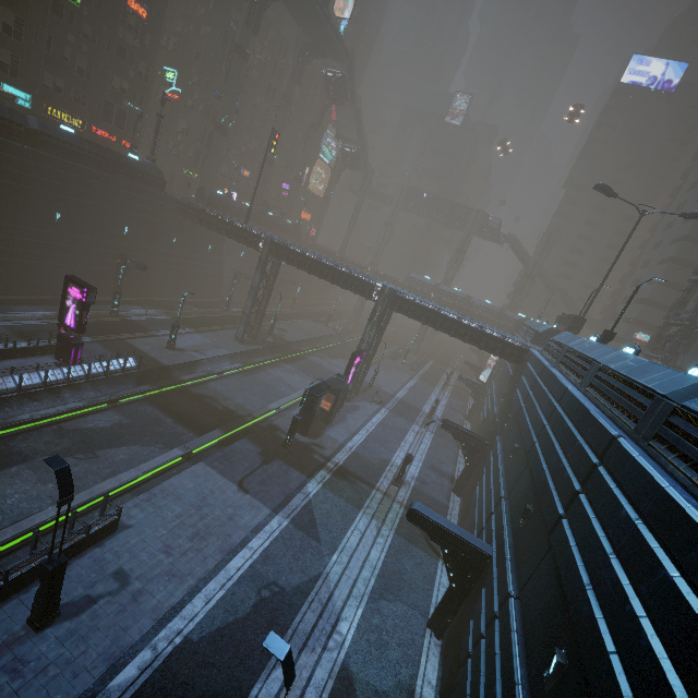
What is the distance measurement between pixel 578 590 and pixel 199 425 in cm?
2282

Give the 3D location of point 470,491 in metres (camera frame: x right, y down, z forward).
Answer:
(8.68, 10.16, 24.91)

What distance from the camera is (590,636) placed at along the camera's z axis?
6836 mm

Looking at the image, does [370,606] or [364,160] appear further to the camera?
[364,160]

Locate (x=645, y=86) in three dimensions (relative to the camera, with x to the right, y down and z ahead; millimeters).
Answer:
(58489, -51811, 68938)

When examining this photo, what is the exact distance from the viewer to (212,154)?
149 feet

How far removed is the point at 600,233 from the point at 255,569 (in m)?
89.7

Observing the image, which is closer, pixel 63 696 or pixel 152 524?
pixel 63 696

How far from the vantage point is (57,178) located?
28656 millimetres

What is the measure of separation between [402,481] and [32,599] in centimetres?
2020

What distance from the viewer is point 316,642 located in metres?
13.2

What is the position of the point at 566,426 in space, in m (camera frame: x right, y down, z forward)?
(8.12, 2.91, 13.03)

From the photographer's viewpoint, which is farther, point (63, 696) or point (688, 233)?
point (688, 233)

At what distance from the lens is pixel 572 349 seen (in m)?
19.2

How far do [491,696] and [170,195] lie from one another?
45604 mm

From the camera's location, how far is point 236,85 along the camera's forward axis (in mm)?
44281

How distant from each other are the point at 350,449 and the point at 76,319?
2029 centimetres

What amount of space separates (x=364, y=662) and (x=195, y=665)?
20.0 feet

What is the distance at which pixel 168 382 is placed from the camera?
2677 cm

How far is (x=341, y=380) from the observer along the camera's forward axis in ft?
95.6

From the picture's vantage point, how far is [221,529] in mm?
16219

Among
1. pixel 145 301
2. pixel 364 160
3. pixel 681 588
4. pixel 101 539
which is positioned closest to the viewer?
pixel 681 588

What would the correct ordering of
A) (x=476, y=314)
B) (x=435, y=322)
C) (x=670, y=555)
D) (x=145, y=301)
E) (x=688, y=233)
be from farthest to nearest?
1. (x=476, y=314)
2. (x=688, y=233)
3. (x=145, y=301)
4. (x=435, y=322)
5. (x=670, y=555)
